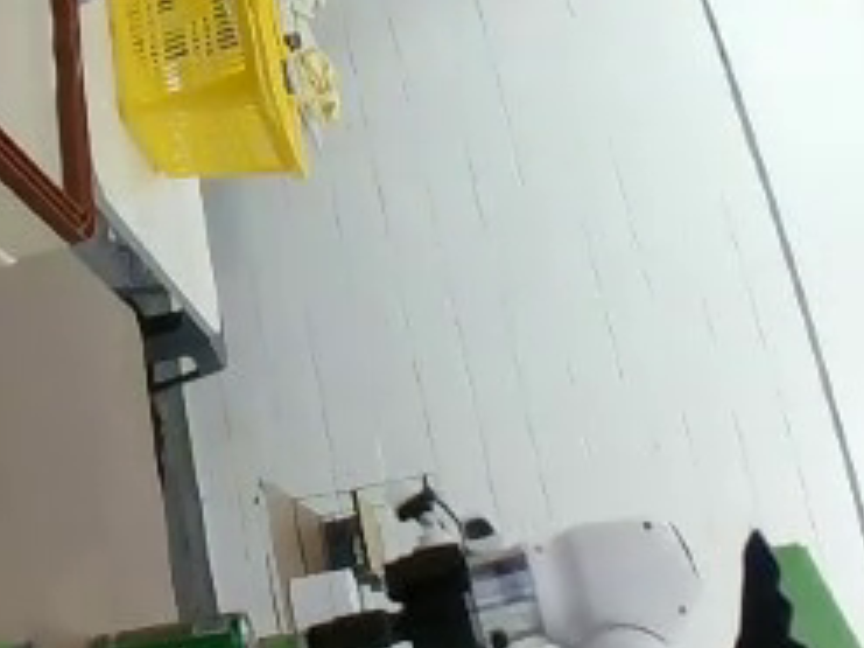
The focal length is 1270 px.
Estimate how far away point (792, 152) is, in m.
4.214
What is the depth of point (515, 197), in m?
4.433
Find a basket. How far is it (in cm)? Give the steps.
Position in the image: (208, 103)
Edge pixels: (122, 82), (283, 50)
Apparent span = √((283 − 122)² + (82 − 50)²) = 164 px
Actual span ≈ 20.8 cm
Depth = focal length × actual span ÷ apparent span = 1270 × 20.8 ÷ 164 = 161.1 cm
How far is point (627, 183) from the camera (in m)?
4.342
